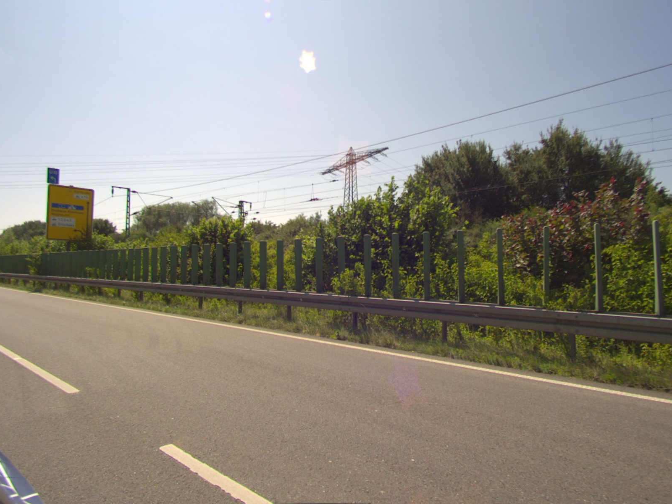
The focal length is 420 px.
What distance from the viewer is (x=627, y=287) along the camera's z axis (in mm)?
7749

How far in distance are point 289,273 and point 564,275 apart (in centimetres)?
841

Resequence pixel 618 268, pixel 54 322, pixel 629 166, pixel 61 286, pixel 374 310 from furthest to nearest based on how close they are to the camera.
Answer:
pixel 629 166, pixel 61 286, pixel 54 322, pixel 618 268, pixel 374 310

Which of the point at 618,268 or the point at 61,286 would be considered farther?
the point at 61,286

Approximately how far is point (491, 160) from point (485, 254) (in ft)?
105

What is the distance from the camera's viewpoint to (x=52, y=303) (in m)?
14.9

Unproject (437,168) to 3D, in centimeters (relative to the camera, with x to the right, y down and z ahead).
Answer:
(1083, -866, 4504)

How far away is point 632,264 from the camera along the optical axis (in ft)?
26.3

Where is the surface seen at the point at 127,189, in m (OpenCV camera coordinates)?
(-19.17, -5.56, 38.19)

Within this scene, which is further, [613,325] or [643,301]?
[643,301]

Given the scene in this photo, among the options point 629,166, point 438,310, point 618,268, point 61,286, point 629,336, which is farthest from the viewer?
point 629,166

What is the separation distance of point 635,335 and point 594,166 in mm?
35227

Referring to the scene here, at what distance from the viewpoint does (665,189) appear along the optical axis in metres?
32.4

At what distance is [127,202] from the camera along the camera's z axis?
38177 mm

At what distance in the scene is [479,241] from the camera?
11.9 m

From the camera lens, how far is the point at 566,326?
19.0ft

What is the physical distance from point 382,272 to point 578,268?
187 inches

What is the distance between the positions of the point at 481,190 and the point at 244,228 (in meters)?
27.5

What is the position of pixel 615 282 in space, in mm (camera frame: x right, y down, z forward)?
(5296, 551, 8054)

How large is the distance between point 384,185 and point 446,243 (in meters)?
2.55

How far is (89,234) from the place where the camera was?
84.1 feet

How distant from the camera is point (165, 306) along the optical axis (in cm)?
1295

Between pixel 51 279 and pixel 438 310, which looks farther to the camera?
pixel 51 279
